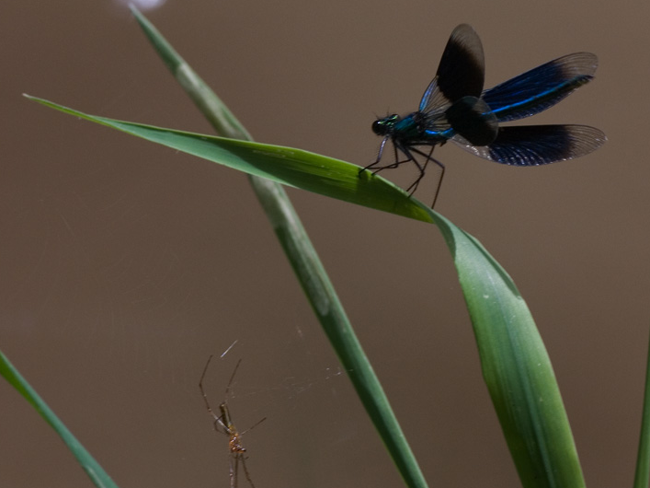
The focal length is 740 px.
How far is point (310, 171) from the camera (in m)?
0.141
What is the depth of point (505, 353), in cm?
13.2
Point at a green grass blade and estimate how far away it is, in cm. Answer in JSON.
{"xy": [274, 164], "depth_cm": 13.5}
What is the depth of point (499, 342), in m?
0.133
